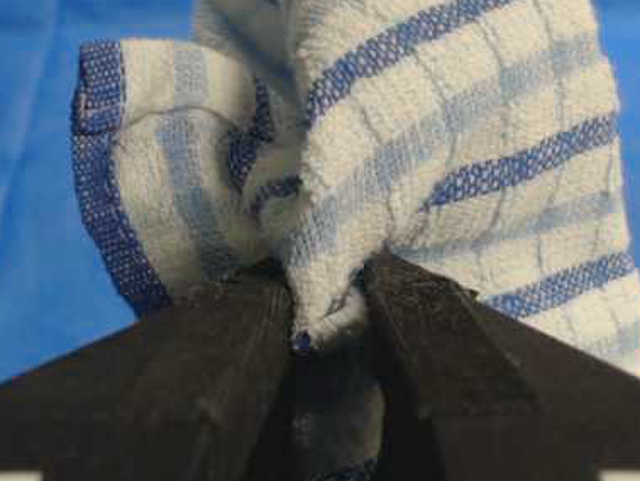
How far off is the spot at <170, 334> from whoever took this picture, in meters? 0.115
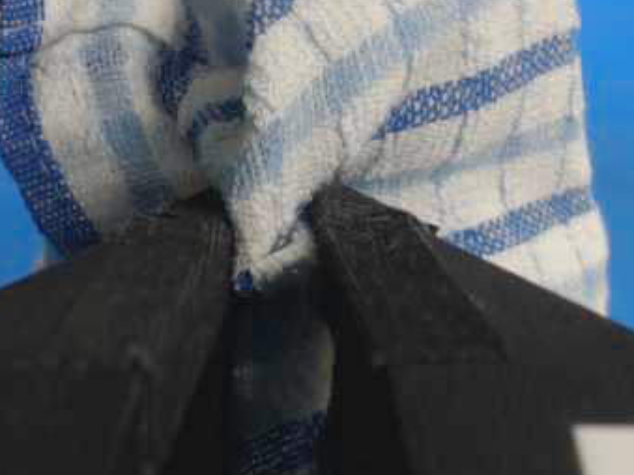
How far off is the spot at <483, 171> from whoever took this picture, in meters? 0.161
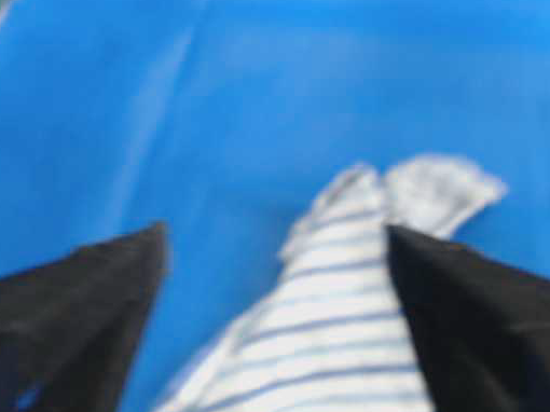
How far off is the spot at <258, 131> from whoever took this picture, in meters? 0.475
